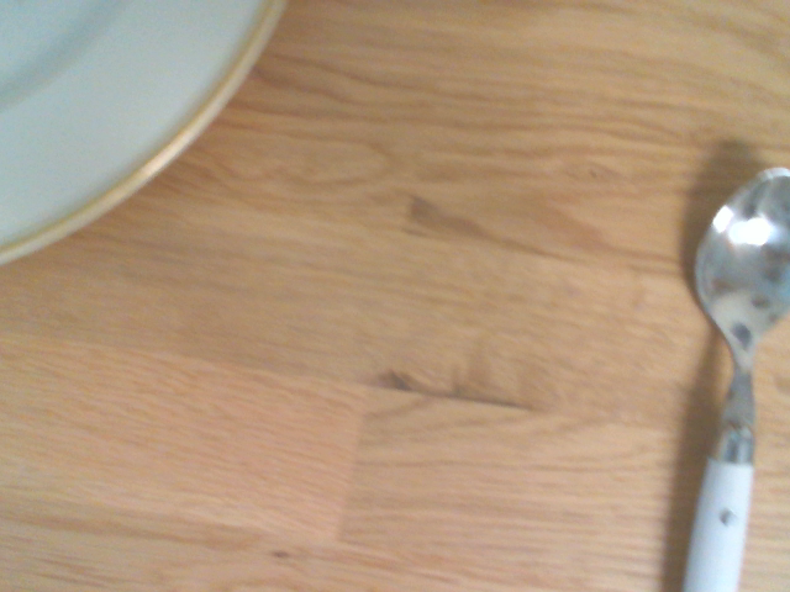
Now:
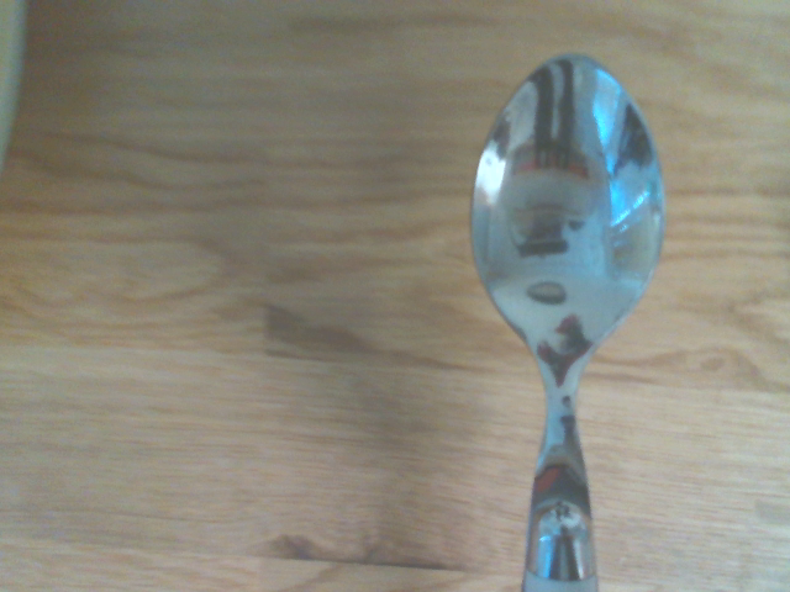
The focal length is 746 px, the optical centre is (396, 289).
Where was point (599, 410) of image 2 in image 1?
[663, 300]
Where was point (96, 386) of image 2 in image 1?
[268, 244]
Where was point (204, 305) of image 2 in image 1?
[359, 187]
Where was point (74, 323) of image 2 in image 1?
[256, 192]
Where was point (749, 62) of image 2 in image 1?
out of view
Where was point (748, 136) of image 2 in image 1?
out of view
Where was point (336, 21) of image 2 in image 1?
out of view
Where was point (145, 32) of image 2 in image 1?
out of view
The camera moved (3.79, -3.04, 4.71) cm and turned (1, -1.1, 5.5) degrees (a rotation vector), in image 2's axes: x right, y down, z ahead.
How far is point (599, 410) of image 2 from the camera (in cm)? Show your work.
In image 1: (663, 300)
Lens distortion: small
Corrected for the turn = (663, 300) rotated by (-1, 1.1, -5.5) degrees = (680, 287)
Shift in y = 287 - 410 = -123 px
Pixels from centre = 287 - 289 = -2 px
Depth = (focal length × move down - pixels from centre × move ahead) / shift = (746 × (-3.04) - (-2) × 4.71) / (-123) = (-2267.84 - (-9.42)) / (-123) = -2258.42 / (-123) = 18.4 cm
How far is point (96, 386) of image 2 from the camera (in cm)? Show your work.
In image 1: (268, 244)
Lens distortion: small
Corrected for the turn = (268, 244) rotated by (-1, 1.1, -5.5) degrees = (280, 269)
Shift in x = 280 - 96 = 184 px
Pixels from centre = 280 - 396 = -116 px
Depth = (focal length × move right - pixels from centre × move ahead) / shift = (746 × 3.79 - (-116) × 4.71) / 184 = (2827.34 - (-546.36)) / 184 = 3373.7 / 184 = 18.3 cm
